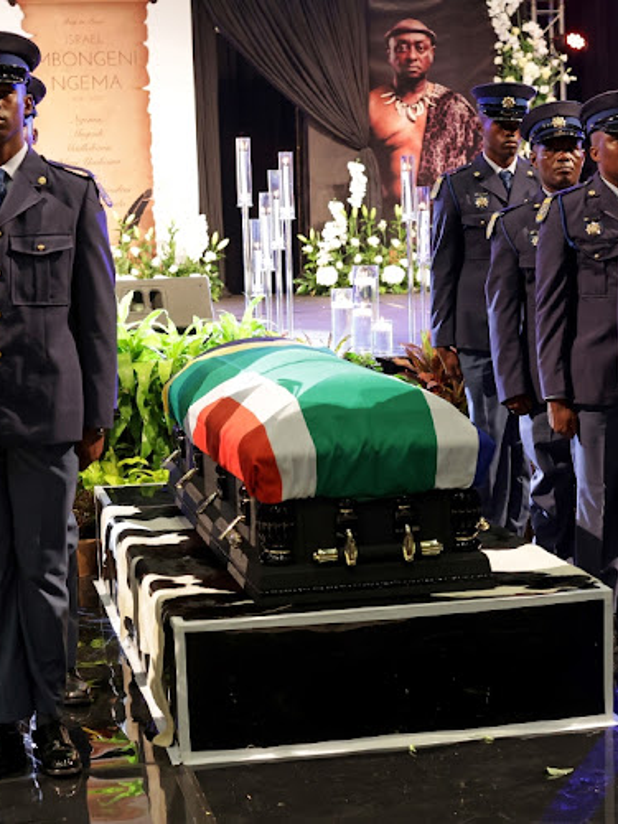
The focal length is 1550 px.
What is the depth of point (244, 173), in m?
7.61
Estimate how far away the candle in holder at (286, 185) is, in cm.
768.4
